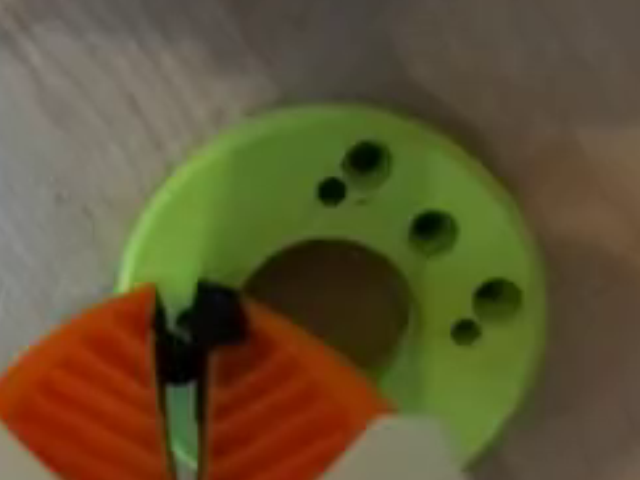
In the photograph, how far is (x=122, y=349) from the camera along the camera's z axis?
16.2 centimetres

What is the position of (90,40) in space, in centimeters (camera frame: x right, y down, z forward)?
(-5.0, -4.4, 20.9)

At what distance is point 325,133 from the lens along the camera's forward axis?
21.0 centimetres

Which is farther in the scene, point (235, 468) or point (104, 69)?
point (104, 69)

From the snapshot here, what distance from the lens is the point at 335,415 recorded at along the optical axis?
0.491ft

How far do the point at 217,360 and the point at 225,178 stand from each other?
0.184 feet

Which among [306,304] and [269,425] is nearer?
[269,425]

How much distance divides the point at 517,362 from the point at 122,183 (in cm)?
9.6

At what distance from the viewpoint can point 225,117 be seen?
0.214 metres

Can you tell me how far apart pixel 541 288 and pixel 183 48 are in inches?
3.68

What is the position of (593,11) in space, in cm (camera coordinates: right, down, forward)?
(5.6, -4.7, 21.7)

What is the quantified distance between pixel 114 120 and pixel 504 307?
96 millimetres

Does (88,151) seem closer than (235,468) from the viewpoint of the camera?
No

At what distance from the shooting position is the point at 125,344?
0.535ft

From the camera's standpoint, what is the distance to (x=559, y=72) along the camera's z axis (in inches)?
8.59

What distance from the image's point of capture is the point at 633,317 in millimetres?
229

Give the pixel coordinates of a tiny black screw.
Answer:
(206, 320)

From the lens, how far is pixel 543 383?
0.230 meters
